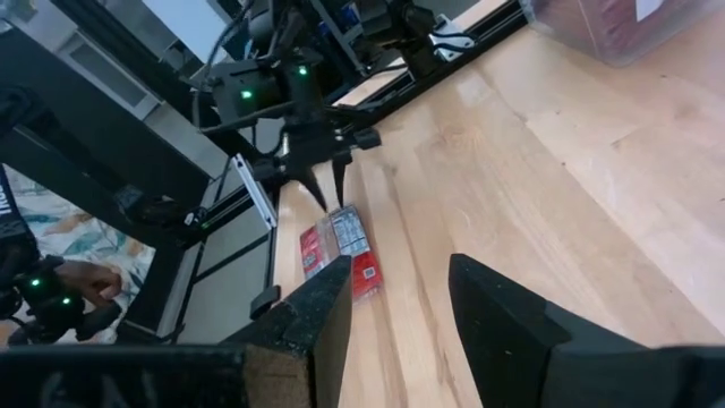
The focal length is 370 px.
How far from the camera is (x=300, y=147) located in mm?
445

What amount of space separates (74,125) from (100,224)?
0.790 m

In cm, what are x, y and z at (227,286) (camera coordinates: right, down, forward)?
(-83.2, 48.6, 222.3)

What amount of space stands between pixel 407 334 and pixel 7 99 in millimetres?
670

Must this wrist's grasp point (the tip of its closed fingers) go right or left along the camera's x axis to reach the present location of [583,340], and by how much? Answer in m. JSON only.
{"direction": "right", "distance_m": 0.025}

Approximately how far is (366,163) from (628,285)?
0.402 metres

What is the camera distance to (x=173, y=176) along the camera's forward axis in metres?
3.122

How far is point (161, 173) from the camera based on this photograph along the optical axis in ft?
9.830

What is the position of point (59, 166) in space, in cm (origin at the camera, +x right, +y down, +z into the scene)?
(-188.9, -25.0, 224.8)

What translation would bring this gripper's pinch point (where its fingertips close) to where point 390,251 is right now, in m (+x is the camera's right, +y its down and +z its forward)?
(0.022, 0.037, 0.347)

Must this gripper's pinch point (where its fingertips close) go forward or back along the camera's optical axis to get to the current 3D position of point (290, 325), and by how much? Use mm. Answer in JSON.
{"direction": "back", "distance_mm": 45}

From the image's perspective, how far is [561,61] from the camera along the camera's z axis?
0.485 m

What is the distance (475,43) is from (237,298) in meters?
1.907

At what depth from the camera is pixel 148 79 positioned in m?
0.562

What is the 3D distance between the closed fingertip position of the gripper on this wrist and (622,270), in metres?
0.275

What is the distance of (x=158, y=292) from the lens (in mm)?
2410

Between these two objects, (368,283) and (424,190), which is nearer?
(368,283)

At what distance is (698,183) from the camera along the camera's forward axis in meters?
0.302

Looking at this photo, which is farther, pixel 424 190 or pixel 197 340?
pixel 197 340

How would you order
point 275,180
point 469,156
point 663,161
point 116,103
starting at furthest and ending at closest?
point 116,103, point 275,180, point 469,156, point 663,161

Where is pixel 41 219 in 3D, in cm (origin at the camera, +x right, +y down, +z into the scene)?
(-176.5, 7.1, 198.3)

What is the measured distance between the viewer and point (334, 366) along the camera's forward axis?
0.254 feet

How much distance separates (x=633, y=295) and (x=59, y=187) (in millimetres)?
2785

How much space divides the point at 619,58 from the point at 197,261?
2801 mm

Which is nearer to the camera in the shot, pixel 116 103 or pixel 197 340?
pixel 197 340

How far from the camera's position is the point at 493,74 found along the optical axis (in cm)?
55.5

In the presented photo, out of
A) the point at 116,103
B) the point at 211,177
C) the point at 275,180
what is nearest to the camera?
the point at 275,180
